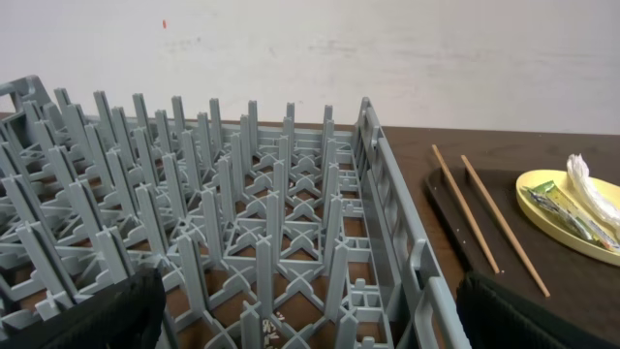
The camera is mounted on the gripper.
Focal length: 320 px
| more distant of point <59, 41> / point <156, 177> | Point <59, 41>. |
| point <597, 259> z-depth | 0.339 m. |
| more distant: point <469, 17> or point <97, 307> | Point <469, 17>. |
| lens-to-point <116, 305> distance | 0.073 m. |
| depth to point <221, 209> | 0.351 m. |
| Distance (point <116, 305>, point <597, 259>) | 0.449 m. |
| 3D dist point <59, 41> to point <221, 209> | 0.446 m. |
